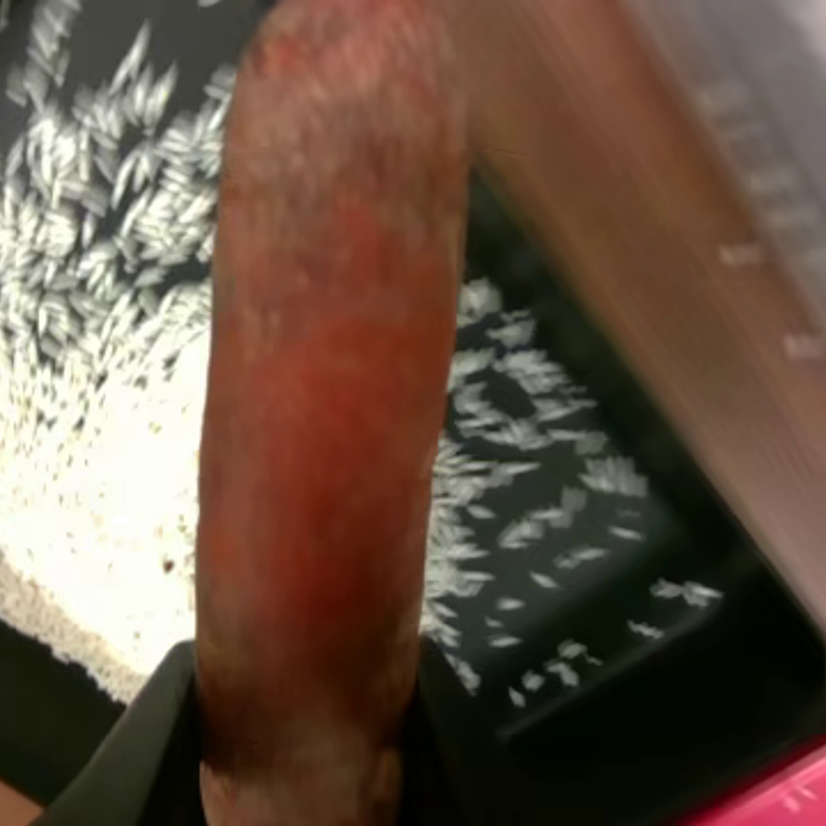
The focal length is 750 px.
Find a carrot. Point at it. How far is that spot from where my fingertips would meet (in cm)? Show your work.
Where the fingertips would meet: pixel (304, 679), depth ≈ 9.5 cm
Carrot: pixel (343, 207), depth ≈ 6.5 cm
Ahead = object depth - fingertip depth = 6.5 - 9.5 = -3.0 cm
Right of the fingertips ≈ 0.4 cm
Down from the fingertips ≈ -5.2 cm
Total distance = sqrt(ahead^2 + right^2 + down^2) = sqrt((-3.0)^2 + 0.4^2 + (-5.2)^2) = 6.0 cm
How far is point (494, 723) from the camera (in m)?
0.245
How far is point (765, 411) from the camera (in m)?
0.203
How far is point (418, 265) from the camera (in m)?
0.067
